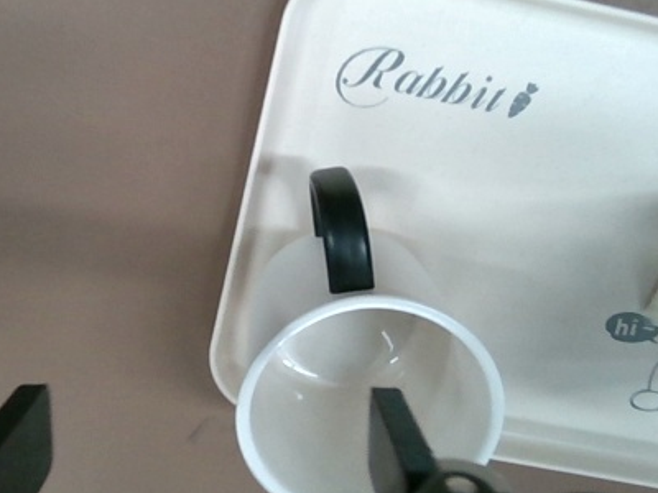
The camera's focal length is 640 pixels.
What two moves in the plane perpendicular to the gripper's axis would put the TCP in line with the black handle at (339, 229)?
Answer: right 42 mm, up 43 mm
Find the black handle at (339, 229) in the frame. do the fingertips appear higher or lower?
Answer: lower
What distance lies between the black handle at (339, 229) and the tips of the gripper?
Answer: approx. 87 mm
